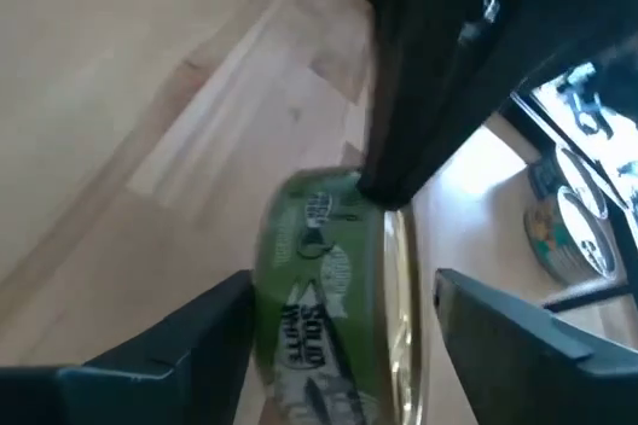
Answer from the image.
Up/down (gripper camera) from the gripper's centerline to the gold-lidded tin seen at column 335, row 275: up
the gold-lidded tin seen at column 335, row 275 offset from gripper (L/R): left by 0.6 cm
